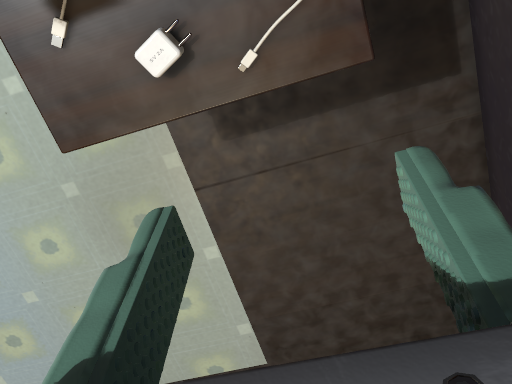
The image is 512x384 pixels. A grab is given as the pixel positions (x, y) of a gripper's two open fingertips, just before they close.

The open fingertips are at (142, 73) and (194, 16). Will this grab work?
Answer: Yes

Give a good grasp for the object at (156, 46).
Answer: [[147, 24], [186, 65]]

